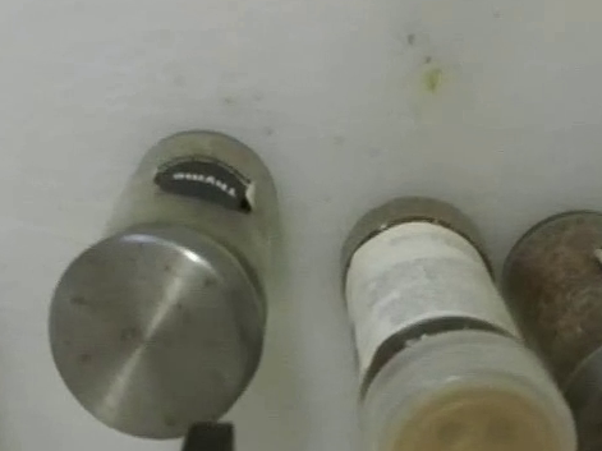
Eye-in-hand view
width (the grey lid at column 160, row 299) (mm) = 45
